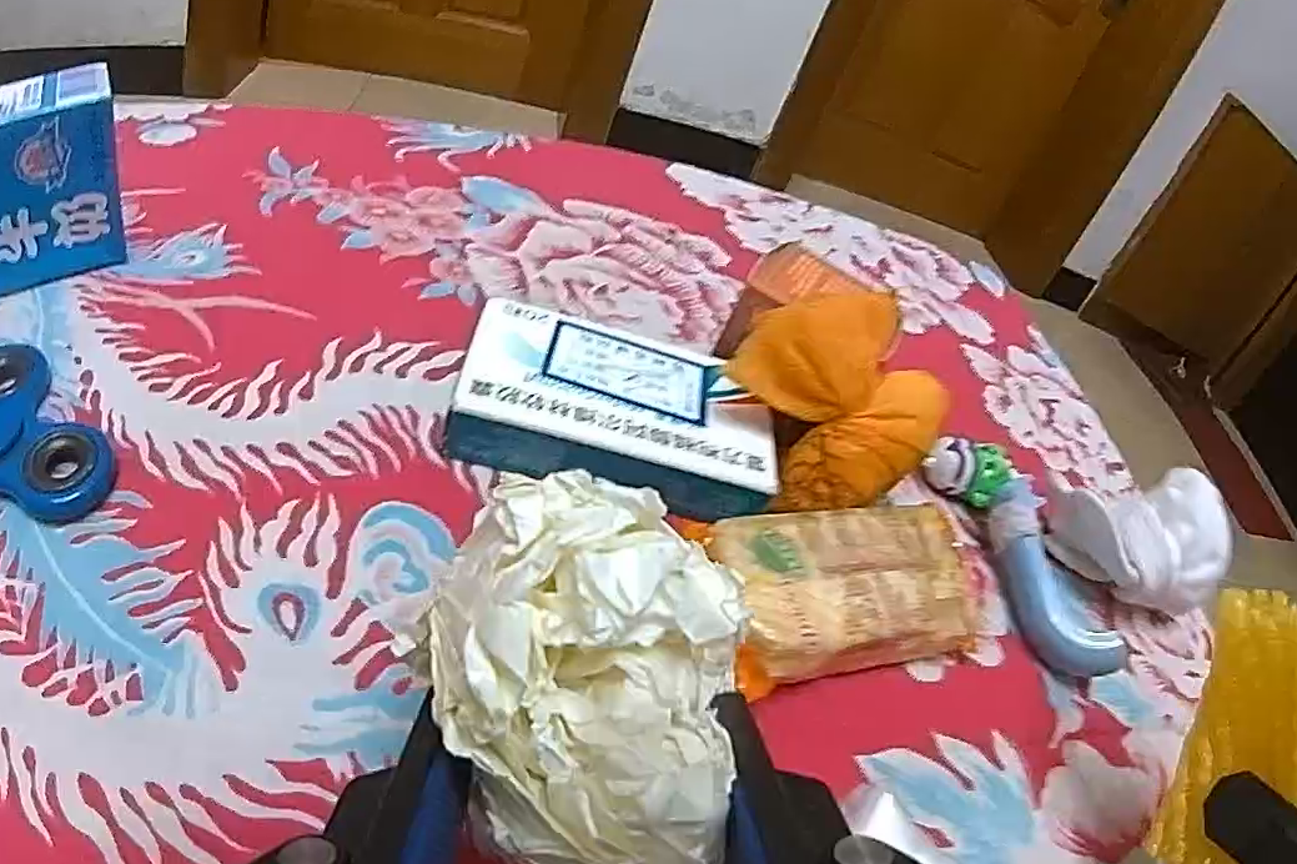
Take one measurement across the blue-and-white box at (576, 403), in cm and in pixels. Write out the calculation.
Real span ≈ 8.8 cm
Edges: (459, 374), (775, 452)
Apparent span = √((775 - 459)² + (452 - 374)²) = 325 px
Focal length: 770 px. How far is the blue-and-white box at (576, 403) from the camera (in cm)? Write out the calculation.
Depth = focal length · real span / apparent span = 770 · 8.8 / 325 = 20.8 cm
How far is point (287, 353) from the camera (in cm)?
21.1
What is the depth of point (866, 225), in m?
0.391
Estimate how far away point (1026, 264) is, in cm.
187.3
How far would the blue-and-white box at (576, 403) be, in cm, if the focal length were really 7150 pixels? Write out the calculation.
Depth = focal length · real span / apparent span = 7150 · 8.8 / 325 = 193.6 cm
